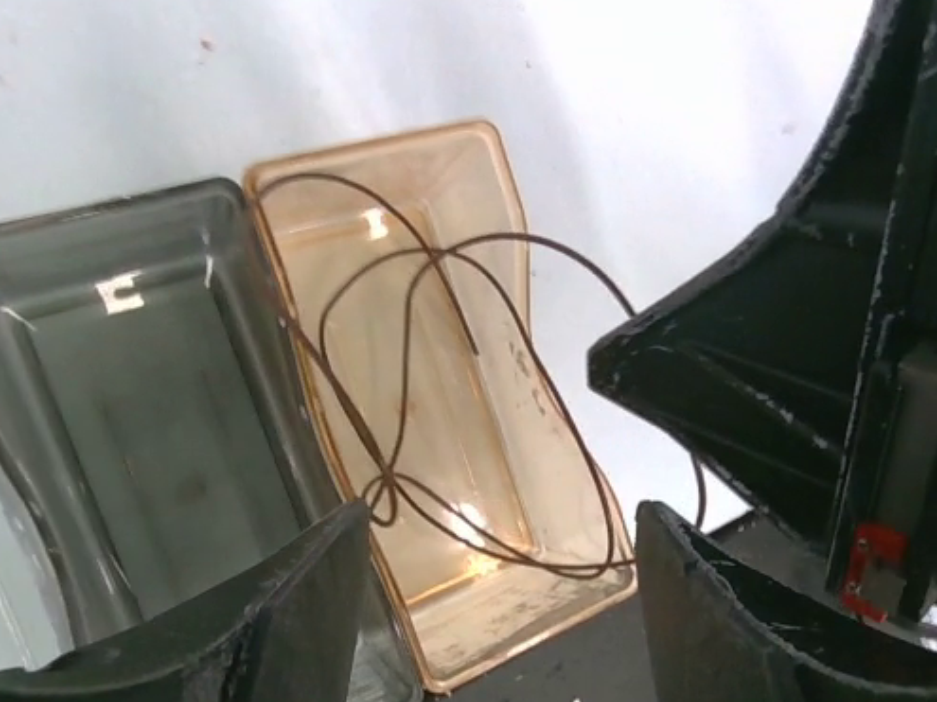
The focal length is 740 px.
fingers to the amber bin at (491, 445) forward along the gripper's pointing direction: 10.3 cm
